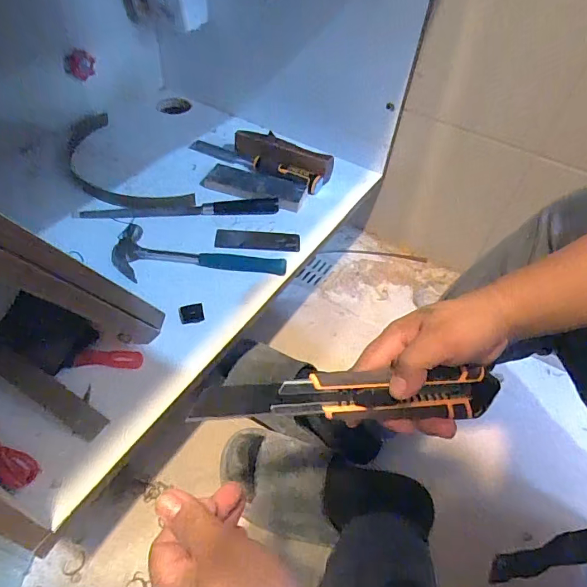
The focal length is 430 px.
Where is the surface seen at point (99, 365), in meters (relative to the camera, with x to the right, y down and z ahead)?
(-0.232, 0.086, 0.509)

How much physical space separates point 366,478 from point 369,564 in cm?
11.5

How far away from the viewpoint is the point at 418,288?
2.858 ft

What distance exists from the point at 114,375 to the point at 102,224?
0.969 ft

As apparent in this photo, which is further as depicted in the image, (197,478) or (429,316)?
(197,478)

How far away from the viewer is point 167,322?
0.564 metres

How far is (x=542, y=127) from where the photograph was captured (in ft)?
2.262

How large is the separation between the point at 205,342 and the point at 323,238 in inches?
11.02

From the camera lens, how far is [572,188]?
0.748m

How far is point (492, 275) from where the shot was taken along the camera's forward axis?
553 mm

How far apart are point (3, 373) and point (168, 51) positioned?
2.525 feet

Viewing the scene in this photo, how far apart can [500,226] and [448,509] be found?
51.1cm

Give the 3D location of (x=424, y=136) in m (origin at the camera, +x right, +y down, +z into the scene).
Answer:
(0.239, -0.287, 0.777)

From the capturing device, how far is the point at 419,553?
1.469 ft

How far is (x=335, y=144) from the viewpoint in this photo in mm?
1314

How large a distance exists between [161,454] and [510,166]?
29.10 inches

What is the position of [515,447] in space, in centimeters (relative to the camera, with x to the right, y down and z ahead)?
(35.7, 24.8, 68.4)

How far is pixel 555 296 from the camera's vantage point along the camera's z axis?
0.342 meters

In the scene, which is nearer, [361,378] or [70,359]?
[361,378]

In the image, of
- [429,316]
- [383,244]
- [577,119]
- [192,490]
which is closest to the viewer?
[429,316]

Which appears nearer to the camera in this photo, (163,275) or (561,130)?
(163,275)

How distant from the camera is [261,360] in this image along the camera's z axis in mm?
630

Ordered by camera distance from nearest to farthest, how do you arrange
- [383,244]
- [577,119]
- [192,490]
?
1. [192,490]
2. [577,119]
3. [383,244]
